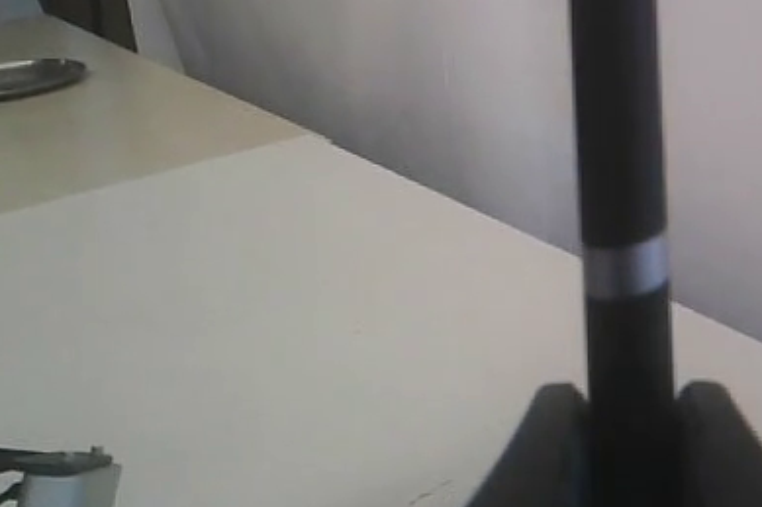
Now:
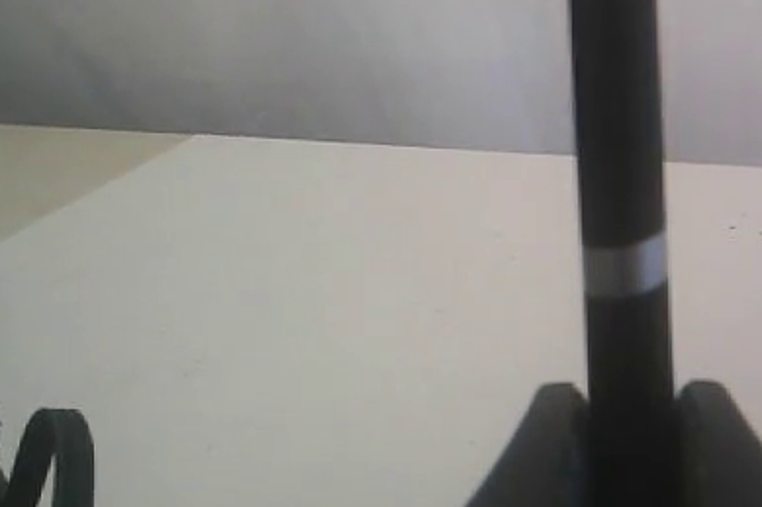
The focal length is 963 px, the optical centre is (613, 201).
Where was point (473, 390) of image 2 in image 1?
[338, 404]
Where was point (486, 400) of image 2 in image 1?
[341, 415]
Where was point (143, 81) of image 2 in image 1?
[308, 78]
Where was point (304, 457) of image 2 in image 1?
[206, 413]
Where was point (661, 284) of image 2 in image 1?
moved
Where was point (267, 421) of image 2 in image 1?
[203, 380]
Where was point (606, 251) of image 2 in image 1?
moved
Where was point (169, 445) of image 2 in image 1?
[137, 375]
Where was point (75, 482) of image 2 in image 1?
out of view
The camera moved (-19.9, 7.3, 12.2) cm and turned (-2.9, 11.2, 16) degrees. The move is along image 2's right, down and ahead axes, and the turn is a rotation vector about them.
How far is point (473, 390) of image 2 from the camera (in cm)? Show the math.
Same point in image 1: (338, 404)
Lens distortion: small
With the camera's turn undone = (338, 404) rotated by (2.9, -11.2, -16) degrees = (193, 466)
Parallax in x = 193 - 473 = -280 px
Pixels from centre = 193 - 613 = -420 px
Depth = (focal length · move right - pixels from centre · move ahead) / parallax = (963 · (-19.9) - (-420) · 12.2) / (-280) = (-19163.7 - (-5124)) / (-280) = -14039.7 / (-280) = 50.1 cm
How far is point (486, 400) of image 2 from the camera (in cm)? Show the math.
Same point in image 1: (341, 415)
Lens distortion: small
With the camera's turn undone = (341, 415) rotated by (2.9, -11.2, -16) degrees = (200, 476)
Parallax in x = 200 - 486 = -286 px
Pixels from centre = 200 - 613 = -413 px
Depth = (focal length · move right - pixels from centre · move ahead) / parallax = (963 · (-19.9) - (-413) · 12.2) / (-286) = (-19163.7 - (-5038.6)) / (-286) = -14125.1 / (-286) = 49.4 cm
